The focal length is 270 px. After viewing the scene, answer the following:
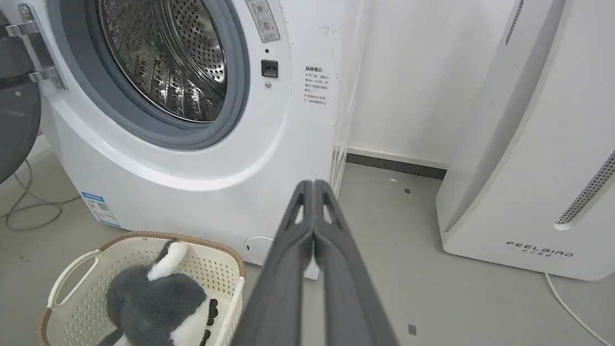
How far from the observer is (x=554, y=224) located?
0.55 metres

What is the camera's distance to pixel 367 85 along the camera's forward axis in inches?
33.01

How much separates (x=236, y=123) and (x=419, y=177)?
752 millimetres

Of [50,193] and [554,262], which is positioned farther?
[50,193]

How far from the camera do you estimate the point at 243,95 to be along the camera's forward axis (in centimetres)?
40.1

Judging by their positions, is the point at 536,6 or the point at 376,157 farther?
the point at 376,157

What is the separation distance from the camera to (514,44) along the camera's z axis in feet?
1.56

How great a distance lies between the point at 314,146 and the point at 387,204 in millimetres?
547

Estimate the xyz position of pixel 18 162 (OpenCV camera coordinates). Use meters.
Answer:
(-0.542, -0.019, 0.490)

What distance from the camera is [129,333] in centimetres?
44.9

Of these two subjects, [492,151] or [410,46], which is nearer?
[492,151]

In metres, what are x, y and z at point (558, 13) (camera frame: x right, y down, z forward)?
(0.364, -0.232, 0.376)

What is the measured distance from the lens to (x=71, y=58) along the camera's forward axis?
0.44 metres

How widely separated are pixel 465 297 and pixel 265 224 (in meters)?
0.49

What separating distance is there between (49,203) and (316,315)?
2.844ft

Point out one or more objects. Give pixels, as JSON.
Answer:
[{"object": "white cable", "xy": [580, 319]}]

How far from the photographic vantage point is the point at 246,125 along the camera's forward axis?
431 millimetres

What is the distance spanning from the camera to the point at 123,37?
50.7cm
